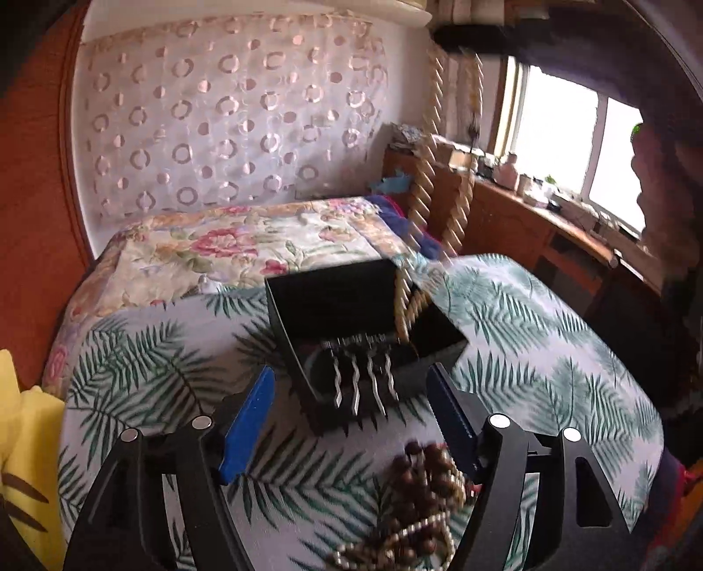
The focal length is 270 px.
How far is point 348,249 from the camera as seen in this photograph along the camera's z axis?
99.1cm

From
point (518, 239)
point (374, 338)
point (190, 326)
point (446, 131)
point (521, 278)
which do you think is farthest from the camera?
point (446, 131)

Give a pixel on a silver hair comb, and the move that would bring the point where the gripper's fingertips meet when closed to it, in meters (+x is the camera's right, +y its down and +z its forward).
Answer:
(374, 381), offset (0.014, 0.015, 0.028)

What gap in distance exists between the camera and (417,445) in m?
0.17

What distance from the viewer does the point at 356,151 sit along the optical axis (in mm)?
1913

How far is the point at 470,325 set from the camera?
0.29m

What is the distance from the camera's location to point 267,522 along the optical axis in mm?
122

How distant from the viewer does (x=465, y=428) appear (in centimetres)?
7.2

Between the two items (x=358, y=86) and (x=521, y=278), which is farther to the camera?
(x=358, y=86)

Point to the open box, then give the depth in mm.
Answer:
(334,303), 265 mm

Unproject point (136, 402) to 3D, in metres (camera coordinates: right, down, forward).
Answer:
(-0.184, 0.089, 0.165)

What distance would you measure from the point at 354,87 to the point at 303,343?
6.858 ft

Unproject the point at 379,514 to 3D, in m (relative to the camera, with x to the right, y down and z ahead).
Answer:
(0.019, 0.141, 0.135)

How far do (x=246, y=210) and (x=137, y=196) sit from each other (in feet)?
3.51

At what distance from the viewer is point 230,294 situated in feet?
0.96

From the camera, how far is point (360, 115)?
172.8 centimetres

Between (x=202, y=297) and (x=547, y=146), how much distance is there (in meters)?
2.09

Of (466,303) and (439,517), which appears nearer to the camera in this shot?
(439,517)

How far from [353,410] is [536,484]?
0.17 metres
